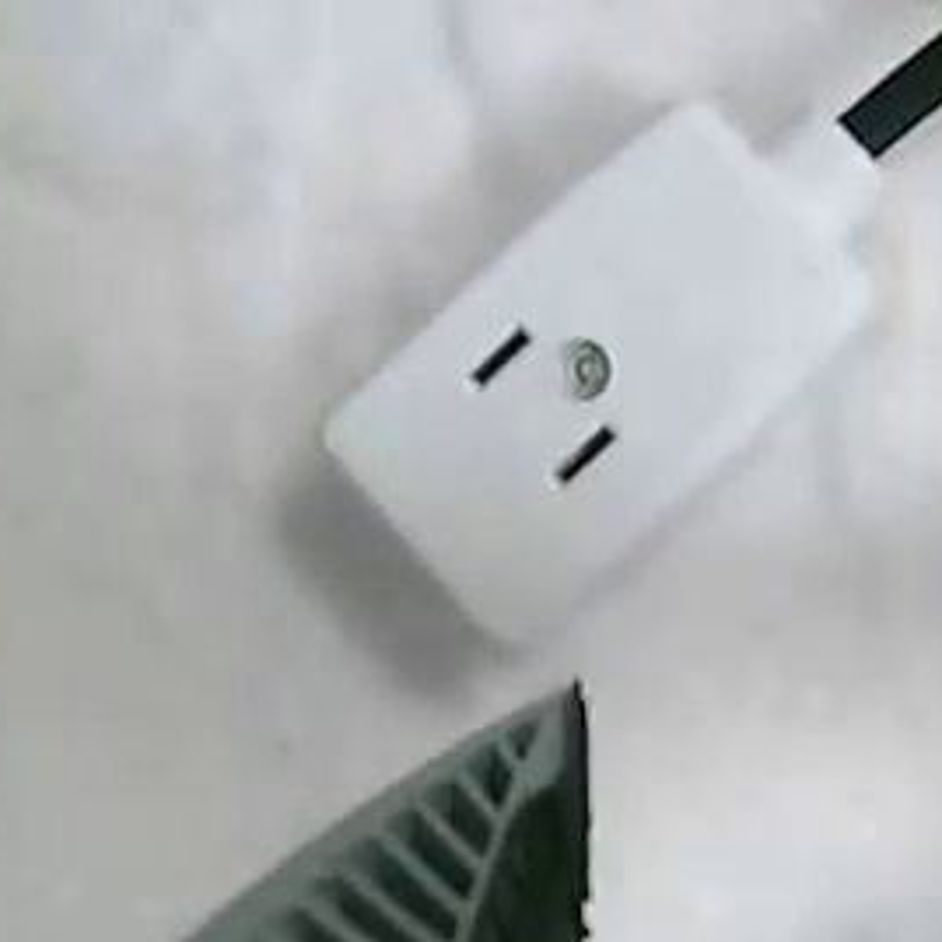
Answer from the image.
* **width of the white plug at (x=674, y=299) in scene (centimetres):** 2.4
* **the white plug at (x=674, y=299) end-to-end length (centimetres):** 4.8
